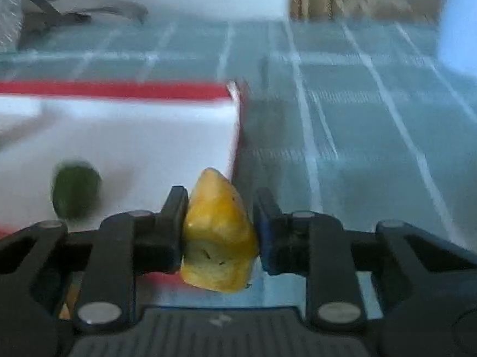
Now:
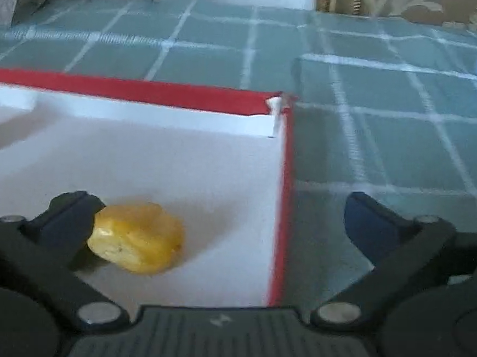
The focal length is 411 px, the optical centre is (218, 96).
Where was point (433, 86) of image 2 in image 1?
[390, 74]
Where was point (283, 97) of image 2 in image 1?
[238, 82]
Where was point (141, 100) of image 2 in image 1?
[127, 99]
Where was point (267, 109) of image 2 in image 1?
[227, 94]
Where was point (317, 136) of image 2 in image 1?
[276, 119]
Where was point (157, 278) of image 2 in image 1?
hidden
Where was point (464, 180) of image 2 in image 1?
[408, 146]
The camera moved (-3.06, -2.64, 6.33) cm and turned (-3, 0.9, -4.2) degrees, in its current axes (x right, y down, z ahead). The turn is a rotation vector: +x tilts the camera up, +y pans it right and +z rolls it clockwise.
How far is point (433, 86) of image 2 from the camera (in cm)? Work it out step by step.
Match in image 1: (390, 74)
Lens distortion: too large to triangulate
Depth by eye ≈ 39.7 cm
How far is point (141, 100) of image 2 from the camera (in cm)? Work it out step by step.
Match in image 1: (127, 99)
Lens distortion: small
With the camera's turn undone = (127, 99) rotated by (3, -0.9, 4.2) degrees = (121, 71)
Disparity in y = 71 − 100 = -29 px
Pixels from centre = 71 − 96 = -25 px
Depth = (focal length × move down − pixels from centre × move ahead) ÷ disparity = (411 × (-2.64) − (-25) × 6.33) ÷ (-29) = (-1085.04 − (-158.25)) ÷ (-29) = -926.79 ÷ (-29) = 32.0 cm
